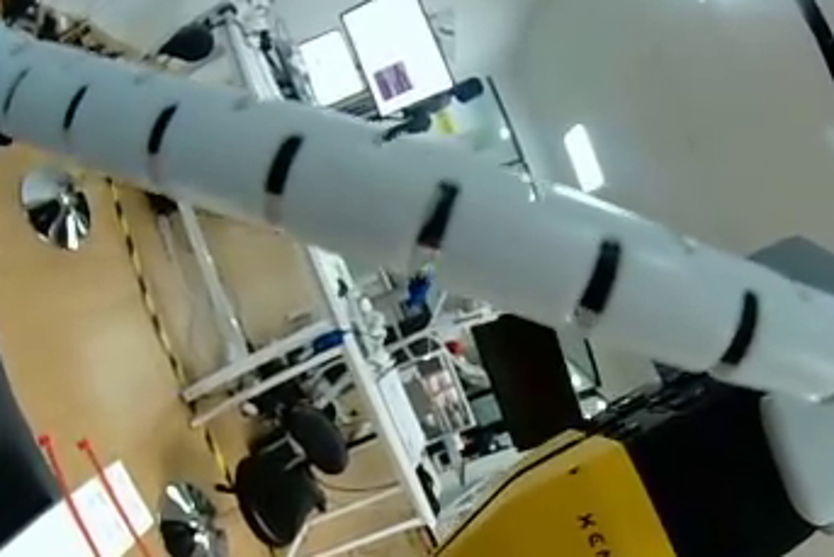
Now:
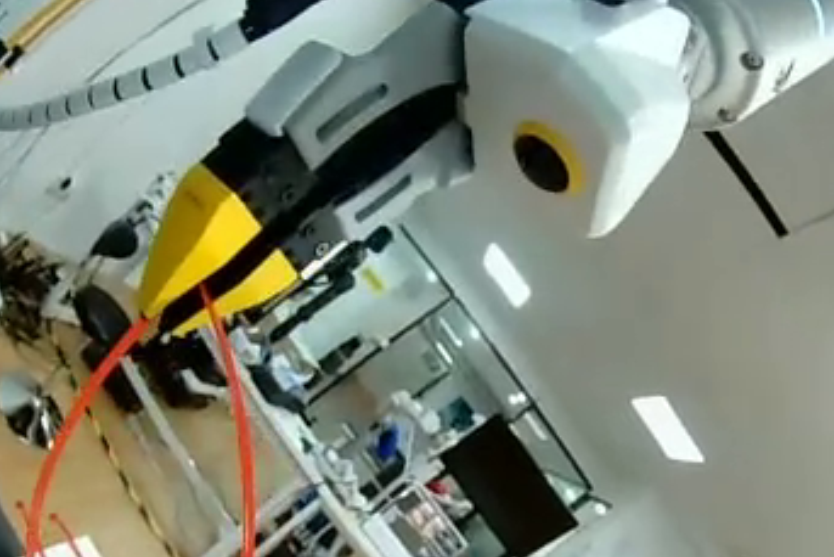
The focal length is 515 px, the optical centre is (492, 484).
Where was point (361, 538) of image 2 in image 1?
[373, 393]
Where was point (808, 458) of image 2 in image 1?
hidden
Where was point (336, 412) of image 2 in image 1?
hidden
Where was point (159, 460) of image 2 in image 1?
[182, 267]
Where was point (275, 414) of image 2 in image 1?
[318, 251]
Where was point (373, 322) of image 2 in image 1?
hidden
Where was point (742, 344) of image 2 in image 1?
hidden
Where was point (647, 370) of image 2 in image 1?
hidden
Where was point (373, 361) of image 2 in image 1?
hidden
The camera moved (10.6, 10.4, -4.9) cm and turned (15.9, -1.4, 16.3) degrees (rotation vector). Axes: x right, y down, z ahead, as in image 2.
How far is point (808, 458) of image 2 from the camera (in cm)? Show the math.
In image 1: hidden, so can't triangulate
Depth by eye ≈ 227.0 cm
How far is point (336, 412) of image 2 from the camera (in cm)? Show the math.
In image 1: hidden, so can't triangulate
Depth by eye ≈ 534.2 cm
